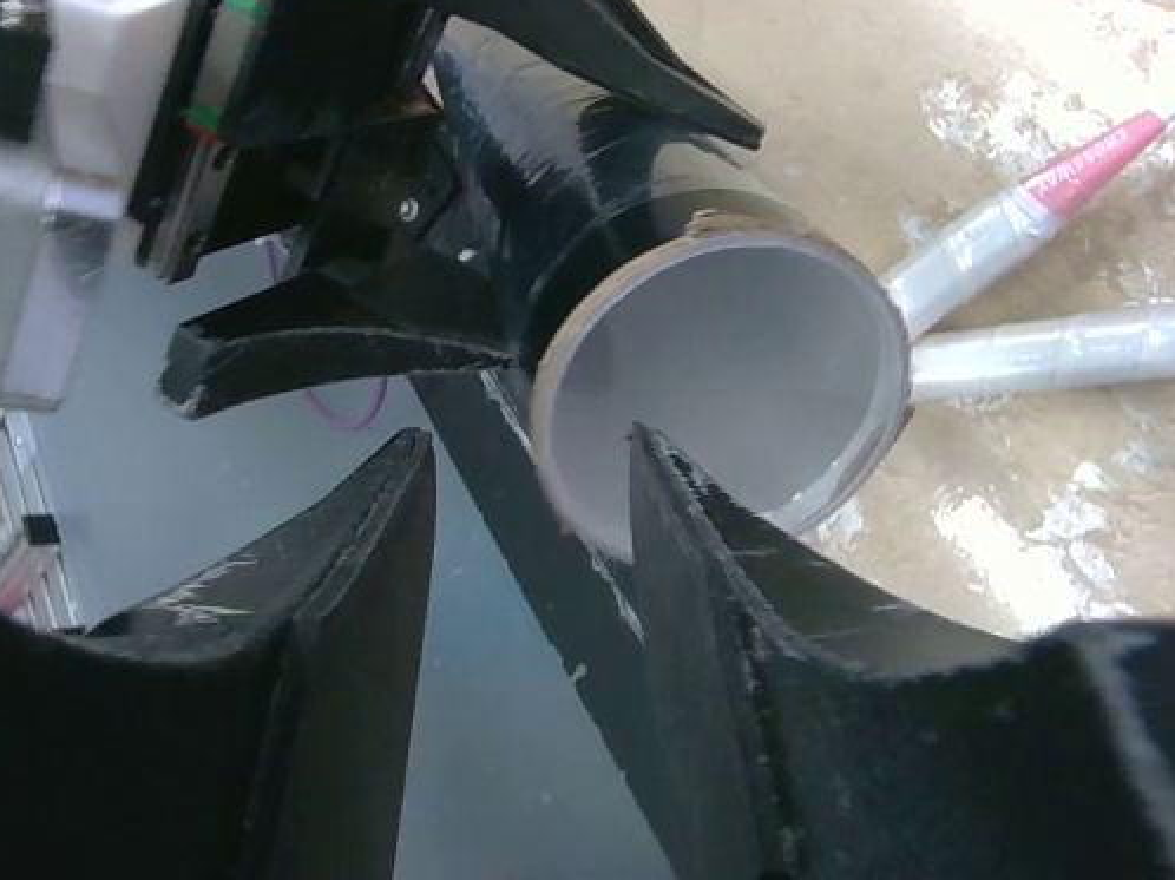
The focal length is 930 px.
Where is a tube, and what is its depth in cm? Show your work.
Pixel: (1171, 338)
Endpoints: (1090, 315), (1097, 385)
Size in the image = √((1097 - 1090)² + (385 - 315)²) = 70 px
Actual size ≈ 2.5 cm
Depth = focal length · actual size / size in the image = 930 · 2.5 / 70 = 33.2 cm
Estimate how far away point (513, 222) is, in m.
0.204
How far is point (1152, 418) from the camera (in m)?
0.322
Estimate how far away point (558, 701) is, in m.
0.454
